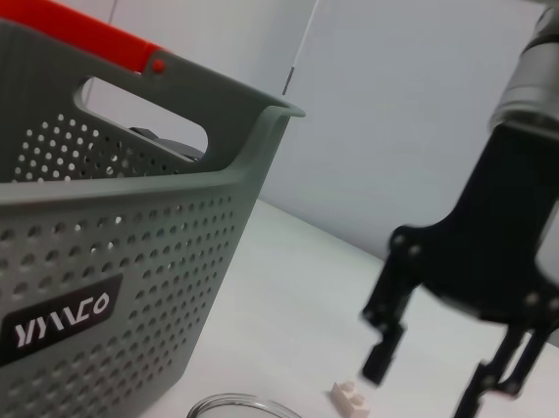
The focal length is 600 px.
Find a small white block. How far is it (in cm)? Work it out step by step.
Pixel: (349, 402)
Edge pixels: (338, 409), (359, 394)
Apparent size = sqrt((359 - 338)^2 + (409 - 394)^2) = 26 px
Physical size: about 1.8 cm
Distance = focal length * physical size / apparent size = 600 * 1.8 / 26 = 41.5 cm
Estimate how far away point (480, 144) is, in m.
0.826
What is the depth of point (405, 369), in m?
0.542
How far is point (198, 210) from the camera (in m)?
0.279
